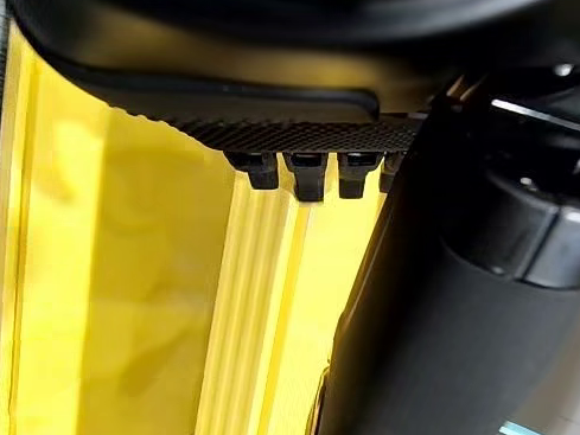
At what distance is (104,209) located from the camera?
0.55 metres

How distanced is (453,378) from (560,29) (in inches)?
2.20

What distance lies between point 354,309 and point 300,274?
152 mm

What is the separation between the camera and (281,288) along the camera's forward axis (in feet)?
0.71

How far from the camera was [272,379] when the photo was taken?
0.23m

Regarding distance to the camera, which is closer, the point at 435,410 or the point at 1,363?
the point at 435,410

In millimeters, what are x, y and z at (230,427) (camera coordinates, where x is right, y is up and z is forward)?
(-37, -133, 234)

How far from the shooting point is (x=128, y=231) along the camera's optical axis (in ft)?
1.90

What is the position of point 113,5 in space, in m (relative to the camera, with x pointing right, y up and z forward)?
(-0.022, 0.027, 0.050)

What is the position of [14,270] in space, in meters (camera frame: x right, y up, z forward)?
(-0.335, -0.066, 0.490)

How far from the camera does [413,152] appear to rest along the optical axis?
6.0 centimetres

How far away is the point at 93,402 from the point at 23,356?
0.14 m

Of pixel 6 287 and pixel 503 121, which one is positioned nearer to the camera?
pixel 503 121

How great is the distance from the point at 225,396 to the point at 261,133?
0.664 ft

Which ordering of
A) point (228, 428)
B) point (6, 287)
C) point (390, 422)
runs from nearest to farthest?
1. point (390, 422)
2. point (228, 428)
3. point (6, 287)

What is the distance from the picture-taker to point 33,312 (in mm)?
515

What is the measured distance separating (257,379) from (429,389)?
18.0 cm

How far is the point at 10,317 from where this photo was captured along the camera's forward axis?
497mm

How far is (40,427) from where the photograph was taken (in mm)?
551

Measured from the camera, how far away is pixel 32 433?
54.4cm

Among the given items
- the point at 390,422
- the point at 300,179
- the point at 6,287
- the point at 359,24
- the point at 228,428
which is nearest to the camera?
the point at 359,24

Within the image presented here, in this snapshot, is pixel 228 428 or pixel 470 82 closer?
pixel 470 82

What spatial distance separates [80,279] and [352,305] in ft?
1.85
